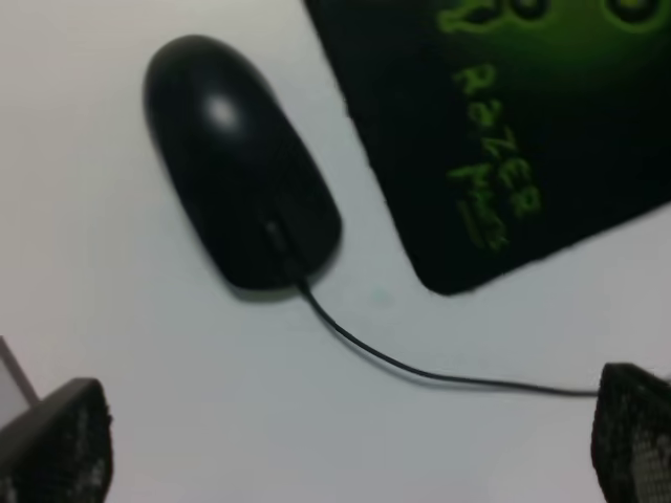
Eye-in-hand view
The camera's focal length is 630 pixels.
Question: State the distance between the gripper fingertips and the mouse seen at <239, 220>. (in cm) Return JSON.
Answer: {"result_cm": 15.2}

